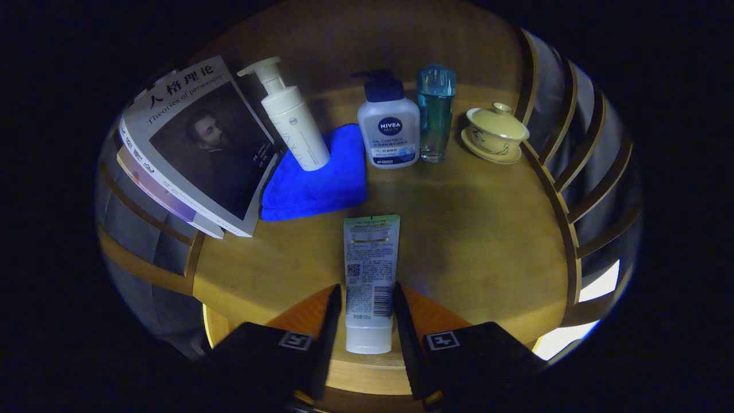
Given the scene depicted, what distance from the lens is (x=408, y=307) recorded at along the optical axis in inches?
4.05

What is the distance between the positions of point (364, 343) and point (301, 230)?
0.499ft

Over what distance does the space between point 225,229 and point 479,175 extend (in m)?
0.37

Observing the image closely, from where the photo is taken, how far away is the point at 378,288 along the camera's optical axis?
0.14 metres

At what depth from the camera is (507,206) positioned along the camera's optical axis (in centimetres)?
17.4

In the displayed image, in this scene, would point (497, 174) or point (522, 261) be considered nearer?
point (522, 261)

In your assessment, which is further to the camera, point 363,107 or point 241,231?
point 241,231

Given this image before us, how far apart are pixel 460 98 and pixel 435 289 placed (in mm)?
277

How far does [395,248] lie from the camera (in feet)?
0.54

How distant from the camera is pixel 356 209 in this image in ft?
0.68

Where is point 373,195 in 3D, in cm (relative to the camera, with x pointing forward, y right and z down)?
(21.3, 0.1, -2.5)

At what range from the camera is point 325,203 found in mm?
203

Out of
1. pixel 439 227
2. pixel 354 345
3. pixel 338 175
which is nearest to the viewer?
pixel 354 345

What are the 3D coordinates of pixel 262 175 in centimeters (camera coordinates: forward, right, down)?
(22.6, -15.3, -6.2)

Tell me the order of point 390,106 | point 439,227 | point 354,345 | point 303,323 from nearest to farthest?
point 303,323, point 354,345, point 390,106, point 439,227

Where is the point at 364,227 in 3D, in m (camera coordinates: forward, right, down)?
(0.178, -0.007, 0.014)

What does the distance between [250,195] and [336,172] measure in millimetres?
119

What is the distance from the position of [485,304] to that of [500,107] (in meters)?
0.25

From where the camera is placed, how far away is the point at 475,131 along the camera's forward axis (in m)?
0.18

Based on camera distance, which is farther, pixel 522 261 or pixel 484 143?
pixel 484 143

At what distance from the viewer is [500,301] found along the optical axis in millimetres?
129

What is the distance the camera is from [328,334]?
7.9 cm

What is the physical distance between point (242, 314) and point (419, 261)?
23.0 centimetres
